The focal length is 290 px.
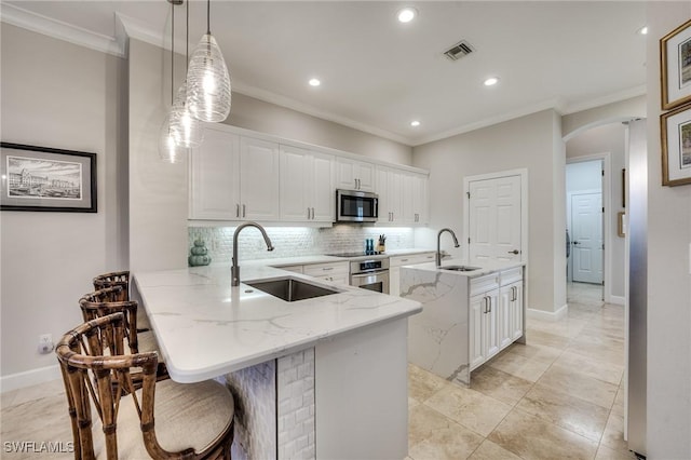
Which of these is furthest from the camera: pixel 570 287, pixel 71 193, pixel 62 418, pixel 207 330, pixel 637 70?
pixel 570 287

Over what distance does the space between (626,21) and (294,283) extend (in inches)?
136

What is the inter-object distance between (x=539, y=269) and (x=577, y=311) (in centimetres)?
124

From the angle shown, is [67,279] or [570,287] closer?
[67,279]

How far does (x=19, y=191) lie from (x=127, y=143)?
0.85m

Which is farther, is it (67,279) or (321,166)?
(321,166)

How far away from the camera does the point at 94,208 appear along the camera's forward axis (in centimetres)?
255

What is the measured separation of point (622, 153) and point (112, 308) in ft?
22.3

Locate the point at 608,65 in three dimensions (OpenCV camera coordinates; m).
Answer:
(2.77, -1.73, 3.03)

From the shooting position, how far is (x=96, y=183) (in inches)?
101

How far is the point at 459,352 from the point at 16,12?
4467 millimetres

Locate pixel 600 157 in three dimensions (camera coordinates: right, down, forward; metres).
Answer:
(4.43, -1.26, 4.99)

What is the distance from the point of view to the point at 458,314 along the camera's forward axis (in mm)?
2393

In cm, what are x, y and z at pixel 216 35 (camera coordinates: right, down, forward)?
(-116, -175, 257)

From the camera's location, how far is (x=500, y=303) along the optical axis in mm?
2734

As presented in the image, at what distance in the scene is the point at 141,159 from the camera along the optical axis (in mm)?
2486

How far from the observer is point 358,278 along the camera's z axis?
12.5 feet

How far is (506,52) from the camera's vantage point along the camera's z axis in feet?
9.20

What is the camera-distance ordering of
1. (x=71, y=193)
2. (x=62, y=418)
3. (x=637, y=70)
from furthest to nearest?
1. (x=637, y=70)
2. (x=71, y=193)
3. (x=62, y=418)

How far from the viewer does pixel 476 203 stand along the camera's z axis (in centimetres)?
466

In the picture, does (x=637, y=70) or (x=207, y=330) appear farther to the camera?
(x=637, y=70)

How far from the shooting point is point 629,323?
1676 mm

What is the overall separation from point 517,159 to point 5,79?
5.54 m
